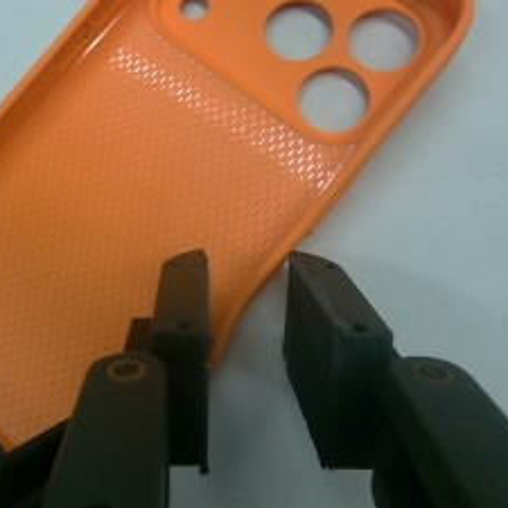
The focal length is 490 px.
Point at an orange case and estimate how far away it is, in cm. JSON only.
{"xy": [145, 156], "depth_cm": 12.1}
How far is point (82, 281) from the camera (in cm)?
11.7
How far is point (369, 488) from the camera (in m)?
0.10
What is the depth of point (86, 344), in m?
0.12
